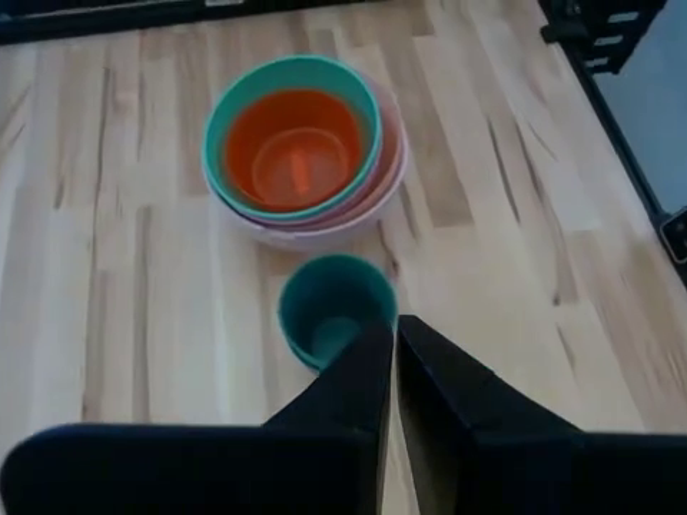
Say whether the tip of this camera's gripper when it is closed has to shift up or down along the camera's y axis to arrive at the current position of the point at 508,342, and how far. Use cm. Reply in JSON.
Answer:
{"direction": "down", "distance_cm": 5.9}

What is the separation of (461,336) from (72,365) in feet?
1.181

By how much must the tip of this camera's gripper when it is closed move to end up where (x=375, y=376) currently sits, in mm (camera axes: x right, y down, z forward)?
(-6, -2, -37)

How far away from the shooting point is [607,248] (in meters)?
0.472

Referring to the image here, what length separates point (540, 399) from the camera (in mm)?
408

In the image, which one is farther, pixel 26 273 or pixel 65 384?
pixel 26 273

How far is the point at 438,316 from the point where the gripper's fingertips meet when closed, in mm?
343

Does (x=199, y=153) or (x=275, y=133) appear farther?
(x=199, y=153)

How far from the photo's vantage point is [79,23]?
60.5 centimetres

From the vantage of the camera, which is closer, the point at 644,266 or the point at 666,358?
the point at 666,358

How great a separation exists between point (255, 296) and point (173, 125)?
24.3 centimetres

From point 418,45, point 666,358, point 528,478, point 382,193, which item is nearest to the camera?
point 528,478

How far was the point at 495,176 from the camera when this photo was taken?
20.09 inches

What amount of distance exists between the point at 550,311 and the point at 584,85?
0.311 m

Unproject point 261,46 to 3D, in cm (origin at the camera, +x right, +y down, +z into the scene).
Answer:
(-10.6, -27.2, 59.9)

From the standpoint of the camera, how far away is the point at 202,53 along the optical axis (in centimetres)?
59.4

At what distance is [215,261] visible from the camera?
46.7 cm

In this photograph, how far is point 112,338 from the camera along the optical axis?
43.3 cm

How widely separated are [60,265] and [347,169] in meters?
0.304

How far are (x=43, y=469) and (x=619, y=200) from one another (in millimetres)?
569

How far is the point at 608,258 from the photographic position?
467mm

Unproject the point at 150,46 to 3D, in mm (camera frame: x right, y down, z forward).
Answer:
(-250, -274, 601)

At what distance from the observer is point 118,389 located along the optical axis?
41.3 cm

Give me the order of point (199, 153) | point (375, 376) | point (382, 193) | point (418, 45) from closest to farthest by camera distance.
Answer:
point (375, 376) < point (382, 193) < point (199, 153) < point (418, 45)

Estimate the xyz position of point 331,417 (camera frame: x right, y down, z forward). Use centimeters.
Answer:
(-0.2, 2.1, 6.1)

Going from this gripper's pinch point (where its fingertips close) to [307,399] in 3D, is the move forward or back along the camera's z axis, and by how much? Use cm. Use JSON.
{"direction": "back", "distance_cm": 4.4}

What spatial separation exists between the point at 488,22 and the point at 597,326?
42.5cm
